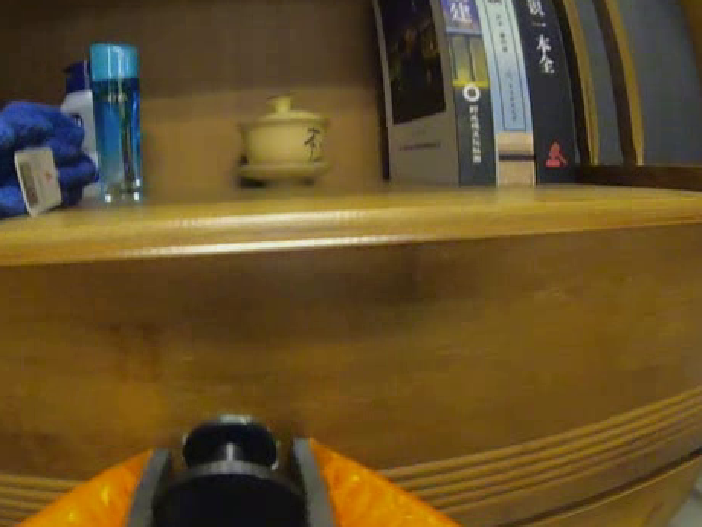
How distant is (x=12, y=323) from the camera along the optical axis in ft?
0.414

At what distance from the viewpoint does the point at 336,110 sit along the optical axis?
50.4 cm

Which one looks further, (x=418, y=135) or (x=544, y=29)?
(x=418, y=135)

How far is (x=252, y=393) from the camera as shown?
0.149 meters

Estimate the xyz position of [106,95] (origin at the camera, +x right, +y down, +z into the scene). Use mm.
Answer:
(-190, -158, 346)

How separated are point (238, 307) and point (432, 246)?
0.062 metres

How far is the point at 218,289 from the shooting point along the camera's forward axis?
0.456 ft

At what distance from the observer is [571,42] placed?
333mm

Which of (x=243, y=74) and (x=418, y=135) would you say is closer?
(x=418, y=135)

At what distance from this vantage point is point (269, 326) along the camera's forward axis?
14.4 cm

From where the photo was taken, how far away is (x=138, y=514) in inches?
3.83

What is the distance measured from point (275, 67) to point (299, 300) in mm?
420

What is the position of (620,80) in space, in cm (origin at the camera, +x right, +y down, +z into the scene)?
(20.0, -14.1, 29.4)

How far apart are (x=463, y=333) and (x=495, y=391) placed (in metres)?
0.032

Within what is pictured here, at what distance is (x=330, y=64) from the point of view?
0.492 m

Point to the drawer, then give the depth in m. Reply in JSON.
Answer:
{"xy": [232, 359], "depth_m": 0.143}

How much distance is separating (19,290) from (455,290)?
13.4 centimetres
